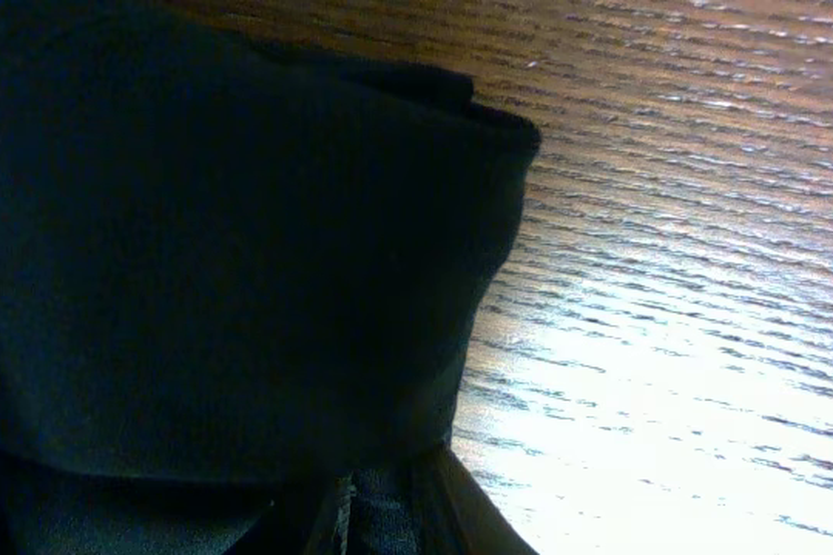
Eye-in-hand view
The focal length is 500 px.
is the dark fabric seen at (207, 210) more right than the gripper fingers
no
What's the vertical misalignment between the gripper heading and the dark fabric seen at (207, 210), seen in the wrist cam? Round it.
Approximately 5 centimeters up.
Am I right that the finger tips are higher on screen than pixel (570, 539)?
Yes.
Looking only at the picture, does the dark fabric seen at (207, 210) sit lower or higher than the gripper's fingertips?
In the picture, the dark fabric seen at (207, 210) appears higher than the gripper's fingertips.
